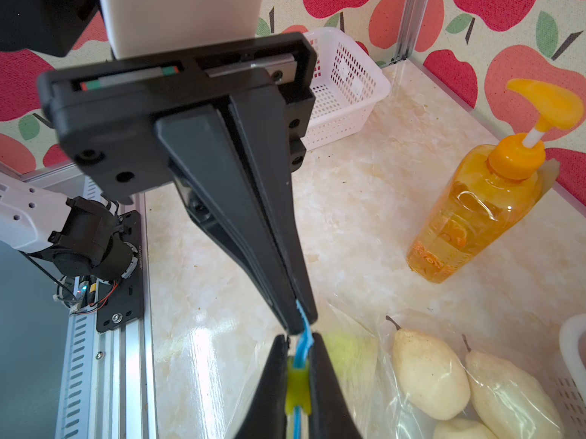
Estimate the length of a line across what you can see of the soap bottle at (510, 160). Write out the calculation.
True size: about 25.8 cm
Edge pixels: (438, 282), (556, 85)
Size in pixels = sqrt((556 - 438)^2 + (282 - 85)^2) = 230 px
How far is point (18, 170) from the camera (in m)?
0.575
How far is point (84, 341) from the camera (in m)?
0.393
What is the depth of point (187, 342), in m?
0.379
